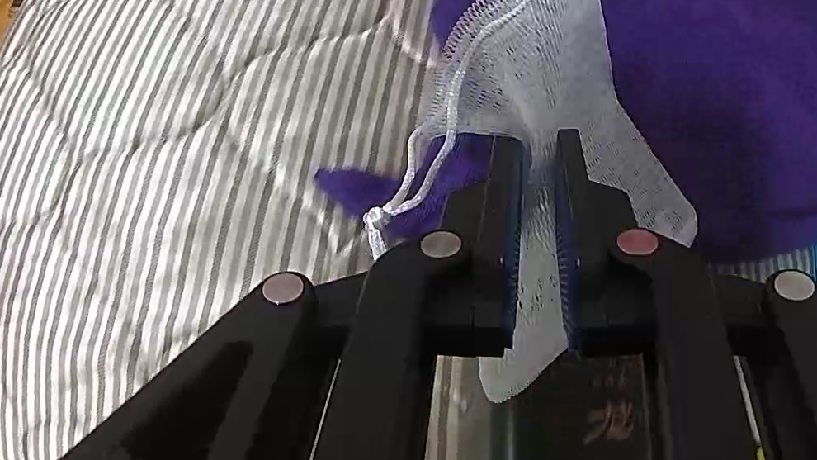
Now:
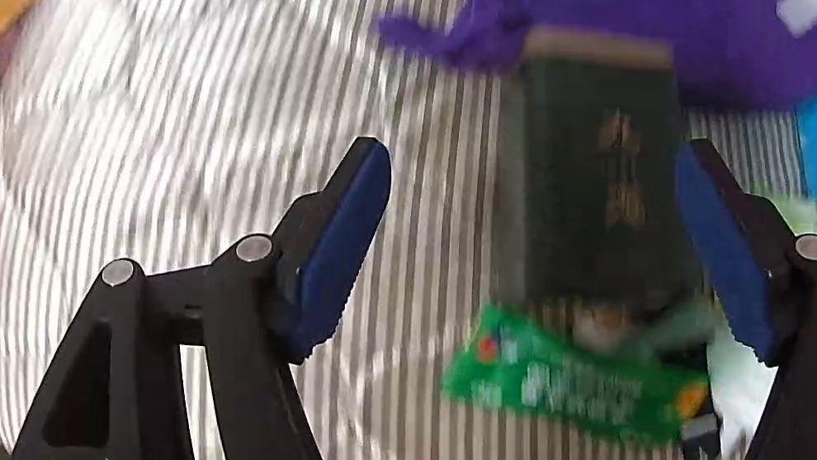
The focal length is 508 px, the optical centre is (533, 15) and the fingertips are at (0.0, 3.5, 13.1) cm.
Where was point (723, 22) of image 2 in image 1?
[737, 146]
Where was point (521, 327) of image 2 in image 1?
out of view
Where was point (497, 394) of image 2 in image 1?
out of view
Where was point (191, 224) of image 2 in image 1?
[131, 383]
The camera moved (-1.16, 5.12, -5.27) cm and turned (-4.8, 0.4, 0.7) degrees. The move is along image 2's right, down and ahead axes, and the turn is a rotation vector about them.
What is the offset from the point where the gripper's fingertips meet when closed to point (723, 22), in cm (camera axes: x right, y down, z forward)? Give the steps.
Same point in image 1: (737, 146)
Lens distortion: too large to triangulate
Estimated depth ≈ 35.2 cm
Right of the camera ≈ 13.8 cm
Down from the camera ≈ 0.5 cm
Offset = (right, down, depth) − fingertips = (13.8, 0.5, 35.2) − (0.0, 3.5, 13.1) = (13.8, -3.0, 22.1) cm
If I closed now, would that point be between the fingertips? no
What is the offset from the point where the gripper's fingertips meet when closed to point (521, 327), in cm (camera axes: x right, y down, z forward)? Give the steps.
Same point in image 1: out of view, so can't triangulate
Estimated depth ≈ 19.8 cm
Right of the camera ≈ -0.6 cm
Down from the camera ≈ 14.0 cm
Offset = (right, down, depth) − fingertips = (-0.6, 14.0, 19.8) − (0.0, 3.5, 13.1) = (-0.6, 10.5, 6.7) cm
If I closed now, would that point be between the fingertips? no
